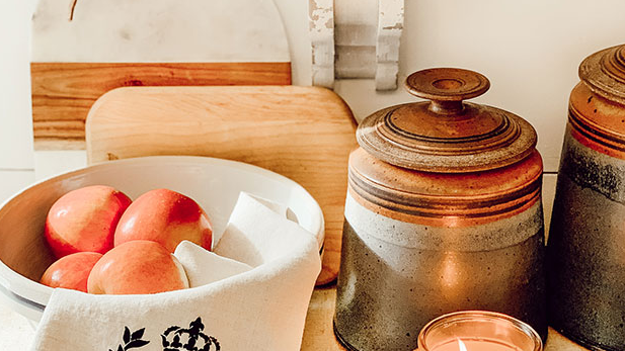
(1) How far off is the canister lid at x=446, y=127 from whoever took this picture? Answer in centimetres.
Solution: approx. 106.3 centimetres
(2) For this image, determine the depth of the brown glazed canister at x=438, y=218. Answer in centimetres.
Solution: approx. 104.1 centimetres
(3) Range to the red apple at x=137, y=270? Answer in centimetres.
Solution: approx. 101.7 centimetres
